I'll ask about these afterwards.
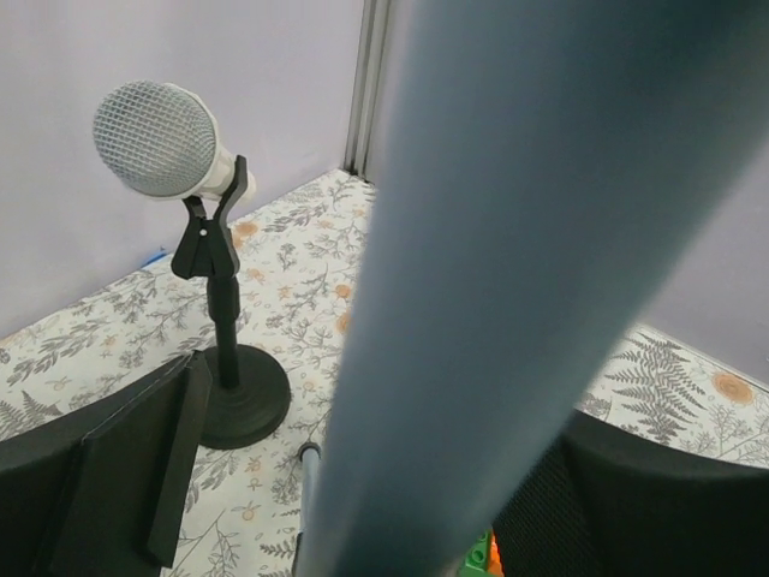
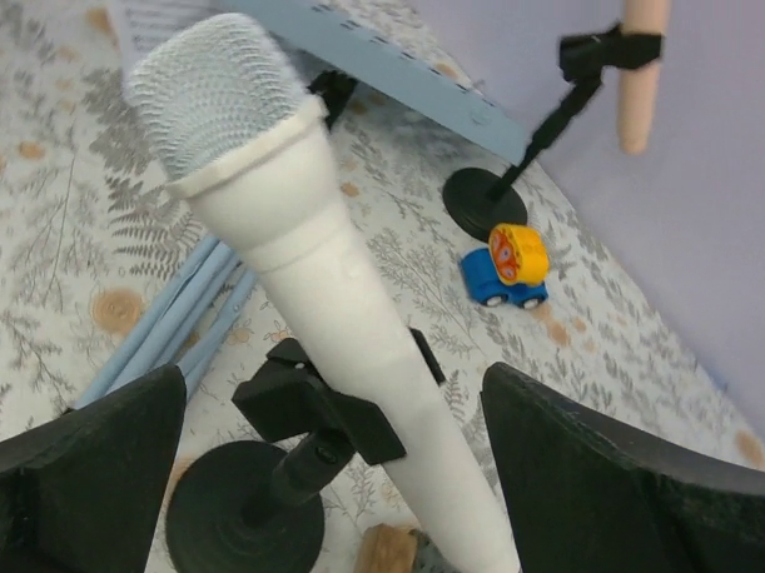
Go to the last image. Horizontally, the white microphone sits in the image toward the left.
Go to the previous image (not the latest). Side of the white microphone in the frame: left.
